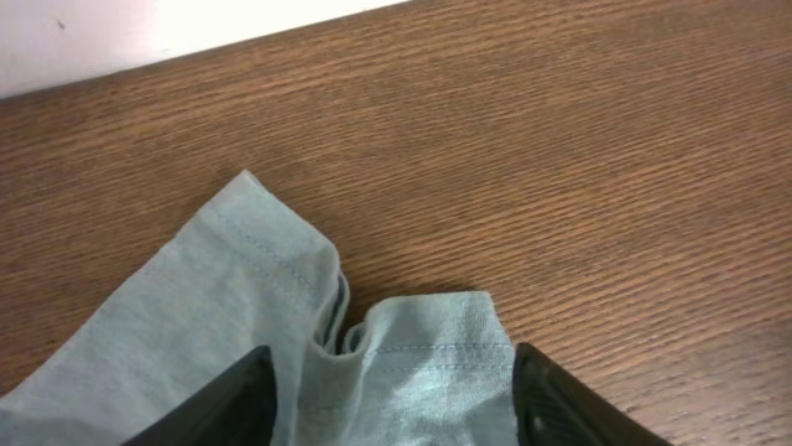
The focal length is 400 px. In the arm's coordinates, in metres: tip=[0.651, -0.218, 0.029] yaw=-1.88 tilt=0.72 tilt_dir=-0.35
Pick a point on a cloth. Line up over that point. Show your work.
Cloth: pixel (240, 289)
Going straight down, the gripper lands at: (392, 359)
Error right in the image ~ -0.047 m
Error up in the image ~ 0.020 m
Image right, in the arm's axes = (cos(yaw), sin(yaw)) = (cos(-1.88), sin(-1.88)) = (-0.304, -0.953)
Image up, in the arm's axes = (-sin(yaw), cos(yaw)) = (0.953, -0.304)
Move = error right * image right + error up * image up = -0.047 * (-0.304, -0.953) + 0.020 * (0.953, -0.304) = (0.033, 0.039) m
New position = tip + move = (0.651, -0.218) + (0.033, 0.039) = (0.684, -0.179) m
Length of the move = sqrt(0.033**2 + 0.039**2) = 0.051 m
Already lined up (within 0.02 m)? 0.051 >= 0.02, so no
